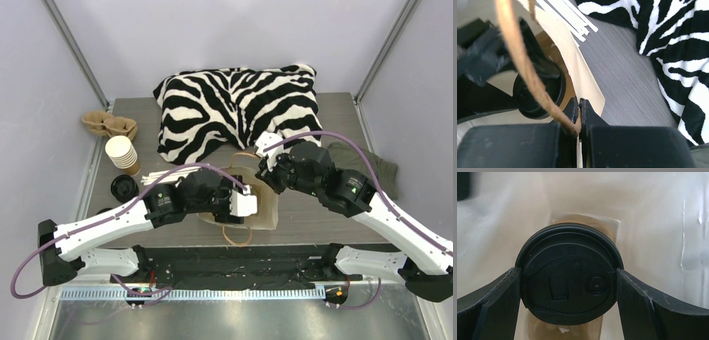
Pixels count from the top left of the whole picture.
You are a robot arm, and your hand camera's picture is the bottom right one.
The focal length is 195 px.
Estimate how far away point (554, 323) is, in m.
0.152
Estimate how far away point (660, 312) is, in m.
0.075
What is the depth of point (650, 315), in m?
0.083
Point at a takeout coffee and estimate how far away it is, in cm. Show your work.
Location: (569, 278)
Endpoints: (565, 224), (576, 325)
Apparent size = √((576 - 565)² + (325 - 224)²) = 102 px
Physical size ≈ 7.9 cm
Distance from the camera = focal length · physical size / apparent size = 195 · 7.9 / 102 = 15.1 cm
